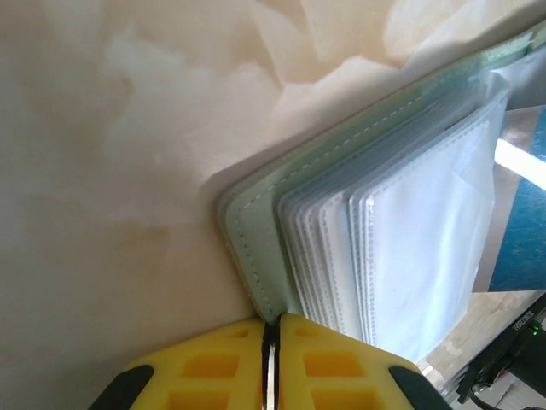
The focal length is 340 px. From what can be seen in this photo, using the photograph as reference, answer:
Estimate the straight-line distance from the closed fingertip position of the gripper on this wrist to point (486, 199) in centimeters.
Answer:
8.0

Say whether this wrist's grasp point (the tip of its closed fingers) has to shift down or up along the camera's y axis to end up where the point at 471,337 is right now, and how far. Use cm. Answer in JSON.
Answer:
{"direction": "down", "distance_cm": 7.2}

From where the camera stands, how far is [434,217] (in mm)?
90

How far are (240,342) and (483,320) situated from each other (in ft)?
0.892

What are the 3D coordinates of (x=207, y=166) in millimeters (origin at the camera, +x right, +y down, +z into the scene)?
(-11, -8, 61)

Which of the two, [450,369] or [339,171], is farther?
[450,369]

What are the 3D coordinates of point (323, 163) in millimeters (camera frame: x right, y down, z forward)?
(12, -10, 74)

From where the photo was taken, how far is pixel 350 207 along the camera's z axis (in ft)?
0.229

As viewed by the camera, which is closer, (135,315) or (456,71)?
(135,315)

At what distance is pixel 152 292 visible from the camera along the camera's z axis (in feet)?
0.218

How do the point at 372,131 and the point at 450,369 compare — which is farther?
the point at 450,369

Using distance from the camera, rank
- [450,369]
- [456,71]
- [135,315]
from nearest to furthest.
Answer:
[135,315]
[456,71]
[450,369]

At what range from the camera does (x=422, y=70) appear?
0.083 metres

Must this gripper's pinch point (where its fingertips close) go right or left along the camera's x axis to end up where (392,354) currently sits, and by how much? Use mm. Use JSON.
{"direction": "right", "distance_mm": 25}

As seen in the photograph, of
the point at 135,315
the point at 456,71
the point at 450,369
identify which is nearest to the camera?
the point at 135,315

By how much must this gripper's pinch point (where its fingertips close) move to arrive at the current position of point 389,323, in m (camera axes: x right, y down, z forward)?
(0.037, 0.001, 0.009)

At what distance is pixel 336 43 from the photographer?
2.54 inches

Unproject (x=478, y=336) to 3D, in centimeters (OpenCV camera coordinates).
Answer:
(18.3, 11.2, 28.9)

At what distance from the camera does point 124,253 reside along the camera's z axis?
0.194ft

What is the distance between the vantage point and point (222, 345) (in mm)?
71

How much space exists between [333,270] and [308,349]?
0.018 m

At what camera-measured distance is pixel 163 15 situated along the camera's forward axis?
4.6cm

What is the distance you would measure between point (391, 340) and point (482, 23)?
0.096m

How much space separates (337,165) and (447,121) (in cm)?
3.3

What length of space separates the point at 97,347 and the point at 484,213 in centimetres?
11.7

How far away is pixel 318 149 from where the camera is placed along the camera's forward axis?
7.2cm
